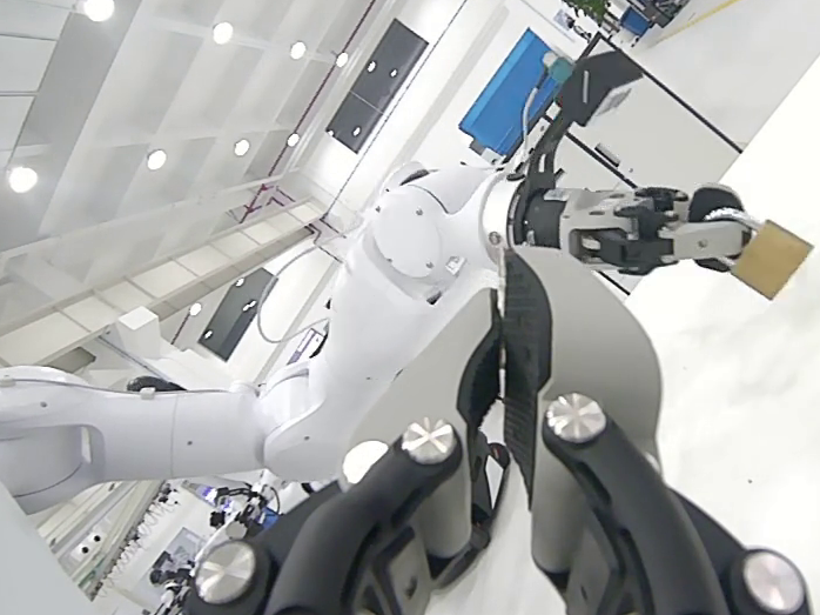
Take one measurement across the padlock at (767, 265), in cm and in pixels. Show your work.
True span ≈ 3.9 cm
Endpoints: (753, 289), (788, 232)
Span in pixels = √((788 − 753)² + (289 − 232)²) = 67 px
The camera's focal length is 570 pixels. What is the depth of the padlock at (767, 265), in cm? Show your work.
Depth = focal length × true span ÷ span in pixels = 570 × 3.9 ÷ 67 = 33.2 cm
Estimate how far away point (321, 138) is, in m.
6.266
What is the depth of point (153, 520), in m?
4.314
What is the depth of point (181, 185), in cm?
551.3
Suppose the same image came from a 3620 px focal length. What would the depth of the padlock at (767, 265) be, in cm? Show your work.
Depth = focal length × true span ÷ span in pixels = 3620 × 3.9 ÷ 67 = 210.7 cm
